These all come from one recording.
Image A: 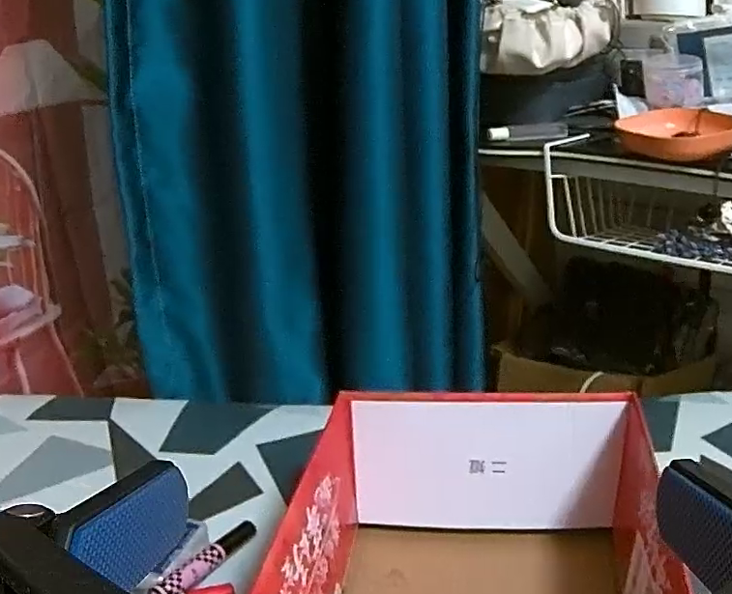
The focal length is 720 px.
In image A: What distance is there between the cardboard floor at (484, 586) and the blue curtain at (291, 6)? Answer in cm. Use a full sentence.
As the crow flies, the cardboard floor at (484, 586) to the blue curtain at (291, 6) is 53.8 cm.
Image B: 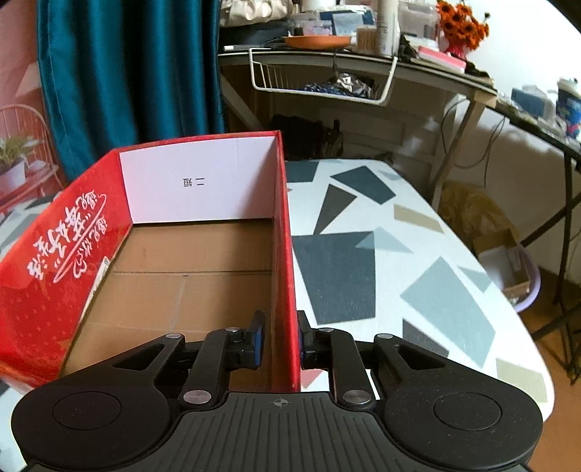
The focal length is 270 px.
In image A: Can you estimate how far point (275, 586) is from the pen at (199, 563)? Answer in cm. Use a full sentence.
Between the pen at (199, 563) and point (275, 586), the distance is 17.3 cm.
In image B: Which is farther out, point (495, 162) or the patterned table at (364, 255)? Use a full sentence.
Of the pair point (495, 162) and the patterned table at (364, 255), the one farther out is point (495, 162).
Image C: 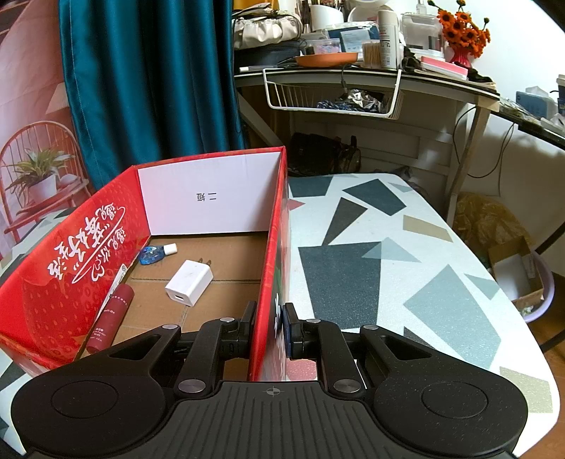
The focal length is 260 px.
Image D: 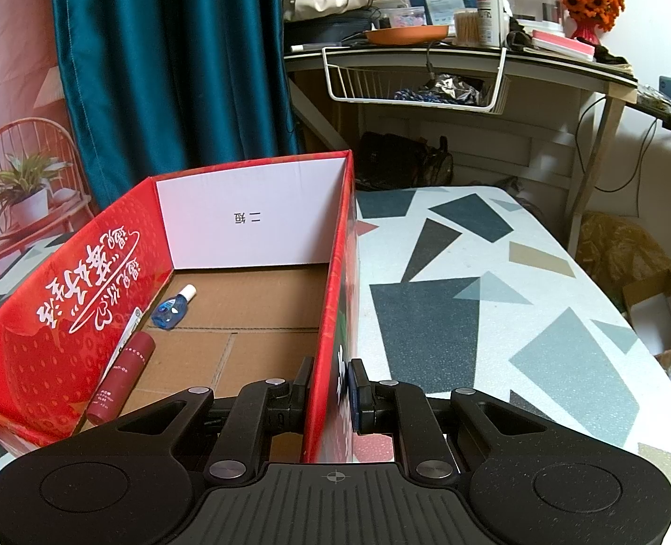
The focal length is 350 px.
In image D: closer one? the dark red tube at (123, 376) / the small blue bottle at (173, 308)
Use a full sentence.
Measured from the camera, the closer of the dark red tube at (123, 376) and the small blue bottle at (173, 308) is the dark red tube.
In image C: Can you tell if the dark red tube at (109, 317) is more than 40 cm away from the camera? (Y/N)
N
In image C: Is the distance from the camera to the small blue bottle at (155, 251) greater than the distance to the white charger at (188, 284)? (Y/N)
Y
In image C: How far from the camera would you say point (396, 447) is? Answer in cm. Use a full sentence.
Point (396, 447) is at a depth of 3.6 cm.
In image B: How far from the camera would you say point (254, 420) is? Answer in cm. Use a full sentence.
The estimated depth of point (254, 420) from the camera is 5.0 cm.
